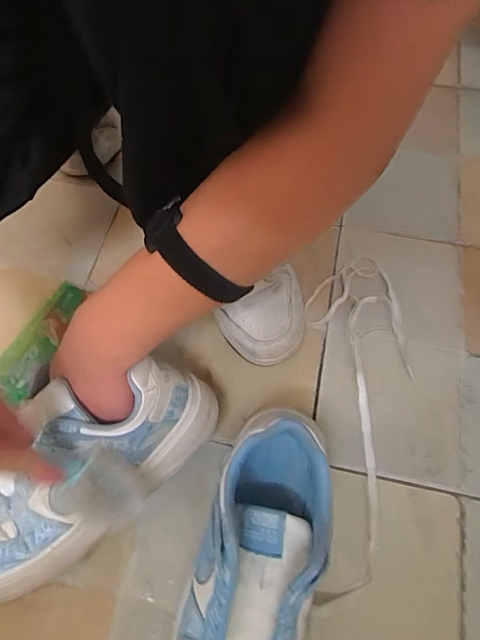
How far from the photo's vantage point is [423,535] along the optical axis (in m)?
0.406

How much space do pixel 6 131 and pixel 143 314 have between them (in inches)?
6.80

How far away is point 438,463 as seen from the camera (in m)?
0.426

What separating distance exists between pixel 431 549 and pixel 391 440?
10.5 centimetres

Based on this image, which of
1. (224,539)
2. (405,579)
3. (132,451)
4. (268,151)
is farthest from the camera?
(405,579)

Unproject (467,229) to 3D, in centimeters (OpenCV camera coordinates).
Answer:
(30.1, -12.0, 54.7)

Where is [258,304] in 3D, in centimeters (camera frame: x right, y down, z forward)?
(1.9, -1.7, 44.2)

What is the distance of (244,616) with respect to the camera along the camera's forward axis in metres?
0.319

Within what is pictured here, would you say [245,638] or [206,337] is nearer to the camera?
[245,638]

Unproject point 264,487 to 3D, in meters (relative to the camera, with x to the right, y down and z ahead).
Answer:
(0.023, 0.155, 0.383)

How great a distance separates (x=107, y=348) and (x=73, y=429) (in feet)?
0.253

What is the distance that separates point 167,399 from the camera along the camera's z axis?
0.357 metres

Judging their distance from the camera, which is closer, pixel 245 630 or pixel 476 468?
pixel 245 630

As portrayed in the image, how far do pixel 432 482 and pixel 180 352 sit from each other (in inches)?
11.66

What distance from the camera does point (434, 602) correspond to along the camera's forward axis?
1.258ft

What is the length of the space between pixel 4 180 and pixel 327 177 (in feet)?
0.815

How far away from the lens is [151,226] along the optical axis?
0.292 m

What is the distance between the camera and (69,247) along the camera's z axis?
1.748 ft

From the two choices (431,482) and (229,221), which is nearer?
(229,221)

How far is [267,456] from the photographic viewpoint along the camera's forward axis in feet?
1.283

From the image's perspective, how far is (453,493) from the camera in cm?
41.5

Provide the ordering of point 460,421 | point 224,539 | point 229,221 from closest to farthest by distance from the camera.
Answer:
point 229,221
point 224,539
point 460,421

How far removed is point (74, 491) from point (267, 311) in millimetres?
246
